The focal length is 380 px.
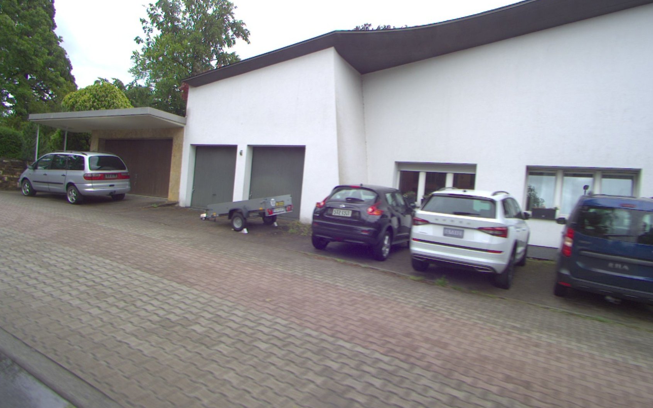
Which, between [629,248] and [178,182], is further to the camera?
[178,182]

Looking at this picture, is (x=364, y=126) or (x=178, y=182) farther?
(x=178, y=182)

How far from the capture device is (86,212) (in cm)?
1108

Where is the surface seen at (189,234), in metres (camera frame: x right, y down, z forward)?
(-3.27, 0.70, 9.12)

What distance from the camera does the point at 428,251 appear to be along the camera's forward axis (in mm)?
6562

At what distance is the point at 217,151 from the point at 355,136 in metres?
5.20

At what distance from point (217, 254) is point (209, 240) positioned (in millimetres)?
1532

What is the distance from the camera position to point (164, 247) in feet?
23.9

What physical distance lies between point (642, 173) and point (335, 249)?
25.5 ft

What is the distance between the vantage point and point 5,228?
7706 mm

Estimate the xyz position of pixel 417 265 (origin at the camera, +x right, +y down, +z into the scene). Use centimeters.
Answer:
(177, 115, 734)

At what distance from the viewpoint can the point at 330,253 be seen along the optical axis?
27.5ft

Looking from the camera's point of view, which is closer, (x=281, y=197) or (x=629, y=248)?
(x=629, y=248)

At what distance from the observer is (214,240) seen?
8.52 metres

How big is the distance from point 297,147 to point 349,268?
5.85 metres

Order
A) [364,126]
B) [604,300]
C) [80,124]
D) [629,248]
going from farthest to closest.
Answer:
1. [80,124]
2. [364,126]
3. [604,300]
4. [629,248]

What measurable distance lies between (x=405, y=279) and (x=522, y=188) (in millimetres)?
5618

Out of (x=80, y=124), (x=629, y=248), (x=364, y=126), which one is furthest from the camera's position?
(x=80, y=124)

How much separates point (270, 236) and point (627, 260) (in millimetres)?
7212

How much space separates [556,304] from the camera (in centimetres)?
598

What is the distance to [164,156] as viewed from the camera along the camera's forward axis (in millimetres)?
15239

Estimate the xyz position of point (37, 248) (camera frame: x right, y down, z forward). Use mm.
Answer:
(-4696, 699, 6281)

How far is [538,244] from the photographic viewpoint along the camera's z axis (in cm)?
1015
